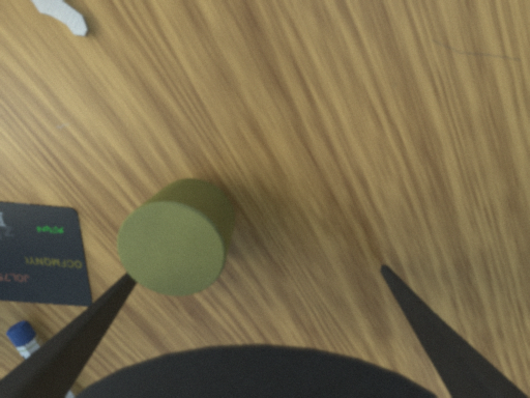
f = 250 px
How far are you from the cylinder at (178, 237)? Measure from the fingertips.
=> 4.9 centimetres.
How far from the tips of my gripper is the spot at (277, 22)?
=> About 9.8 centimetres.
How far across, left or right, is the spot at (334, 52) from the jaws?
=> I'd say 2.6 centimetres to the right.
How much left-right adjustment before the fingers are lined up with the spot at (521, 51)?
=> 9.3 centimetres to the right, more or less.
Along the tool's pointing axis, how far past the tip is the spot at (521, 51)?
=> Approximately 0.7 centimetres.
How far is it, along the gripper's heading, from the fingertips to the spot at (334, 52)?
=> Estimated 0.6 centimetres.
